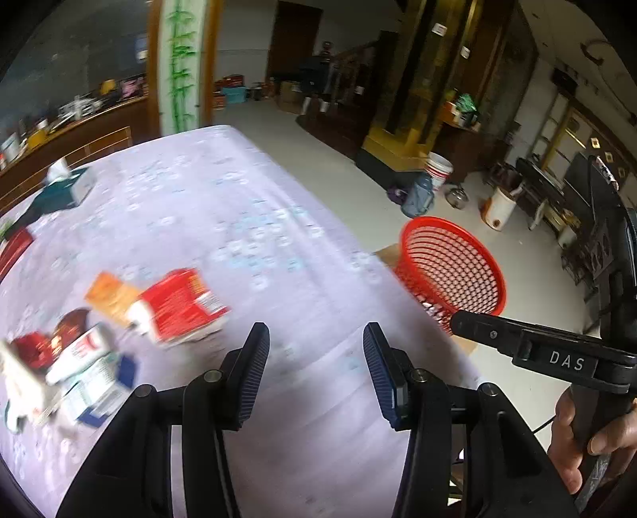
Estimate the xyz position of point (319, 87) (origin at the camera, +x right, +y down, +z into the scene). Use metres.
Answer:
(0.029, -2.254, 2.509)

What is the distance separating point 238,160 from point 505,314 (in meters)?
1.84

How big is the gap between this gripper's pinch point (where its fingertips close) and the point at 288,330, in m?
0.13

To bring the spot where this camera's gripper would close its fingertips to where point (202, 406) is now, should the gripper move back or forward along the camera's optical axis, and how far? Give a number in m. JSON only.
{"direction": "back", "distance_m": 0.071}

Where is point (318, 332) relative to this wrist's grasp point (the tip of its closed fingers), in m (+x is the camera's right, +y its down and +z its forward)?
(0.001, 0.037, 0.124)

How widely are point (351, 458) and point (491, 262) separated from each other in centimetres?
38.2

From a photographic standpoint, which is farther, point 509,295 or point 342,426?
point 509,295

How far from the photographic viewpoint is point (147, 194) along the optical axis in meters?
0.36

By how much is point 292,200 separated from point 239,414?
1.200 feet

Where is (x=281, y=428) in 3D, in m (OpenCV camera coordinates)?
(-0.032, 0.147, 0.184)

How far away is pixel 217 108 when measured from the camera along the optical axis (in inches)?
120.72

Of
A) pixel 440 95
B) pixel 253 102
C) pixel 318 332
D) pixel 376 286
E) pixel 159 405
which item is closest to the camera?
pixel 159 405

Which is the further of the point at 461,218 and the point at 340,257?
the point at 461,218

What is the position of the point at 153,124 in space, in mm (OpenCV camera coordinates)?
(-708, -608, 753)

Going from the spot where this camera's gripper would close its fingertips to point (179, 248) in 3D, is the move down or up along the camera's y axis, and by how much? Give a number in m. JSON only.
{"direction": "up", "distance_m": 0.058}

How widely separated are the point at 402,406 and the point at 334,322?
19.9cm

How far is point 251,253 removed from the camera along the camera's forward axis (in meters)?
0.31

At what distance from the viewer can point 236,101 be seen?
3.30 meters

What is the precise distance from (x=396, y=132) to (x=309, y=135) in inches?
48.29

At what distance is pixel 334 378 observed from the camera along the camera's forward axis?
0.22m

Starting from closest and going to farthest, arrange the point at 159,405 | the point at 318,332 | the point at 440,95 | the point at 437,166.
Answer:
the point at 159,405 < the point at 318,332 < the point at 440,95 < the point at 437,166

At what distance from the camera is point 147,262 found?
0.27m

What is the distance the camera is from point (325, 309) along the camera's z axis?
10.83 inches

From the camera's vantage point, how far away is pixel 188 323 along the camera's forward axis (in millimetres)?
224

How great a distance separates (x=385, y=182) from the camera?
6.551ft

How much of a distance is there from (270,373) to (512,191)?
3.93 meters

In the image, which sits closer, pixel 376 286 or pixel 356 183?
pixel 376 286
